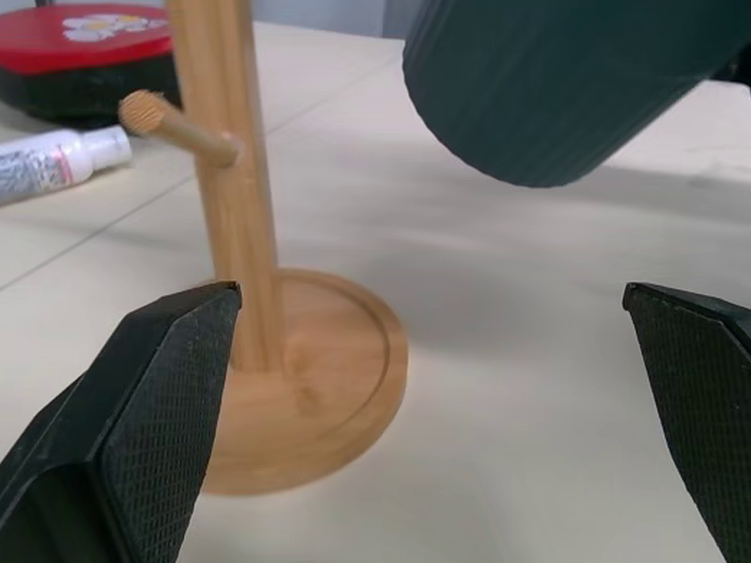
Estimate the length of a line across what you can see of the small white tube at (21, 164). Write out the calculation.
Physical span: about 3.7 cm
Edges: (15, 140), (29, 198)
Span in the image = sqrt((29 - 15)^2 + (198 - 140)^2) = 60 px
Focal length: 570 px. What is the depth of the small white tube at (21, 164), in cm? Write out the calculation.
Depth = focal length * physical span / span in the image = 570 * 3.7 / 60 = 35.1 cm
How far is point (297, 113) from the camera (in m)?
0.51
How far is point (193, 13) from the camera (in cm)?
15.4
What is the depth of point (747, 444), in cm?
6.9
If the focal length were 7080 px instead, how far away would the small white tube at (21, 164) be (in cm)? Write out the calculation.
Depth = focal length * physical span / span in the image = 7080 * 3.7 / 60 = 436.6 cm
